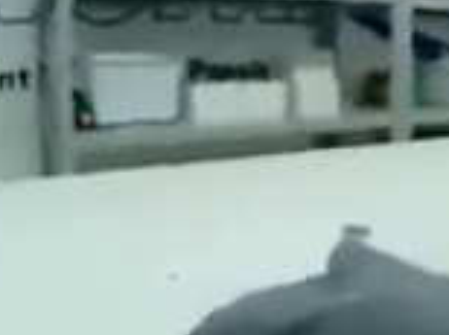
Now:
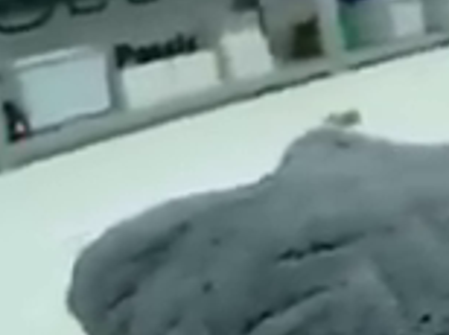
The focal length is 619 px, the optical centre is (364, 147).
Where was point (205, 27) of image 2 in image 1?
[280, 58]
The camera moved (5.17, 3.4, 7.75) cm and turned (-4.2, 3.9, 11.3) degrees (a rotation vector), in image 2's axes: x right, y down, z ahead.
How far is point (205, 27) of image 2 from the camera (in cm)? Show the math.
Same point in image 1: (280, 58)
Lens distortion: too large to triangulate
Depth ≈ 297.7 cm
